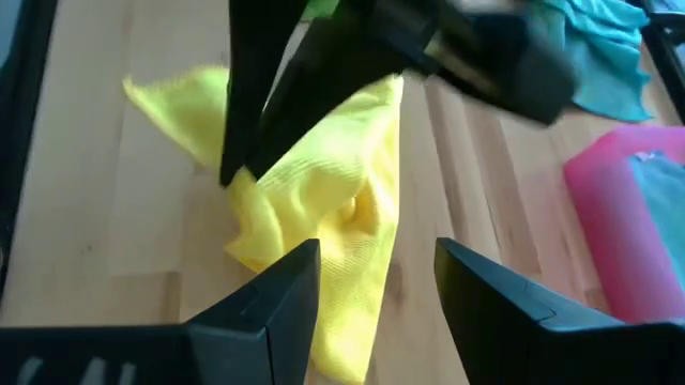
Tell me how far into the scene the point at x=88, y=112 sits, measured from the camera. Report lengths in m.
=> 0.254
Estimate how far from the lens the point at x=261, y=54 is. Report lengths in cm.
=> 12.3
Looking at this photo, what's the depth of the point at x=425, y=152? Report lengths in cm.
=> 33.8
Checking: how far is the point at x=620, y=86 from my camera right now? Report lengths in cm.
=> 46.3
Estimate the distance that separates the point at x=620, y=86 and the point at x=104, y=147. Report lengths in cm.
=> 59.7
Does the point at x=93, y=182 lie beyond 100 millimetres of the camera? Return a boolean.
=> True
